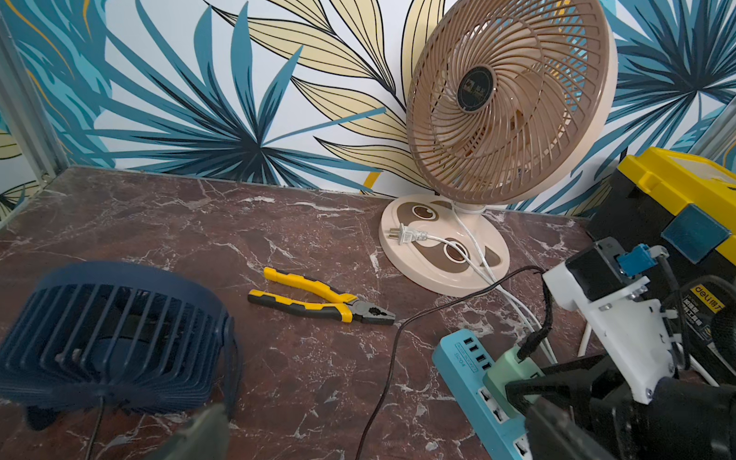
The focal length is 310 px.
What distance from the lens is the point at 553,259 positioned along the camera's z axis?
556mm

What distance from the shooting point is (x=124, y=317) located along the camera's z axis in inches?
7.75

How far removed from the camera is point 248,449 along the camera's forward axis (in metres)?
0.270

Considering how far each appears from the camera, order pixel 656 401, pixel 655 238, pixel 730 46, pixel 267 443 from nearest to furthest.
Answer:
pixel 656 401 → pixel 267 443 → pixel 655 238 → pixel 730 46

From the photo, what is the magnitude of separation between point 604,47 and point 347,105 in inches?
13.83

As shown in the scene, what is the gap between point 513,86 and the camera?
1.098 feet

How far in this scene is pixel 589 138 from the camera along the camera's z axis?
29.7cm

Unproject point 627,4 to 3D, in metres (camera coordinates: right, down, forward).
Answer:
(0.406, -0.329, 0.485)

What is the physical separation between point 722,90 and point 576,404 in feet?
2.463

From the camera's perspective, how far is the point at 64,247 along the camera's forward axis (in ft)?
1.276

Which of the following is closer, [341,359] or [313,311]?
[341,359]

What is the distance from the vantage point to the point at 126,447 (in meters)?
0.257

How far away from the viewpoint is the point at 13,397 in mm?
209

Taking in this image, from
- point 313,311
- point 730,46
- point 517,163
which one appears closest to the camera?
point 517,163

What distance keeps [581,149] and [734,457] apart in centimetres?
23.8

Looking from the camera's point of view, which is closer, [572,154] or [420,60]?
[572,154]

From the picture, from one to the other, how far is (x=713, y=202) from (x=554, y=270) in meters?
0.418

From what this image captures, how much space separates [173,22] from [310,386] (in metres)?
0.476

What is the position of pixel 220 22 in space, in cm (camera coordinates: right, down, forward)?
(-20.2, -26.6, 44.1)

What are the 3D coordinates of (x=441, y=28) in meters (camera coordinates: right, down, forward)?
(0.095, -0.241, 0.403)

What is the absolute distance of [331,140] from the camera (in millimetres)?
555

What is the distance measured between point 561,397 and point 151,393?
289 mm

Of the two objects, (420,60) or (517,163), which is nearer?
(517,163)
